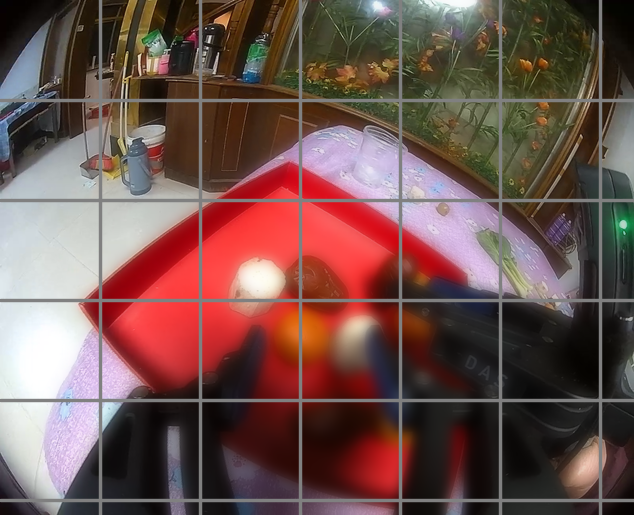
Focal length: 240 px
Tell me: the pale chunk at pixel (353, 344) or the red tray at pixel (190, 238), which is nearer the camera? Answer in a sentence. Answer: That's the pale chunk.
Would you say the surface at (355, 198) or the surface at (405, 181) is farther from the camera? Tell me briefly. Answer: Looks like the surface at (405, 181).
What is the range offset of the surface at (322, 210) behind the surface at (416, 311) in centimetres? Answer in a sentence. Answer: The surface at (322, 210) is 12.1 cm farther back.
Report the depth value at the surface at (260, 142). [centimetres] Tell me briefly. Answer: About 130.5 cm from the camera.
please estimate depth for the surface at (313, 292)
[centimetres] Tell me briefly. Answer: 16.0 cm, roughly.
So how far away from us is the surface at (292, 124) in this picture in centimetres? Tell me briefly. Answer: About 119.2 cm from the camera.
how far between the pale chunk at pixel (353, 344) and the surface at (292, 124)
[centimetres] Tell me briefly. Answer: Around 136.4 cm, point to point.
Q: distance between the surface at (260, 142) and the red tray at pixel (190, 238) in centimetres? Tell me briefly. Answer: Somewhere around 138.6 cm.
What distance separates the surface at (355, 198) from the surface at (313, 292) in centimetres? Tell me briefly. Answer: 12.4 cm
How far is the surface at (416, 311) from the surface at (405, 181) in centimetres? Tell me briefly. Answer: roughly 38.9 cm
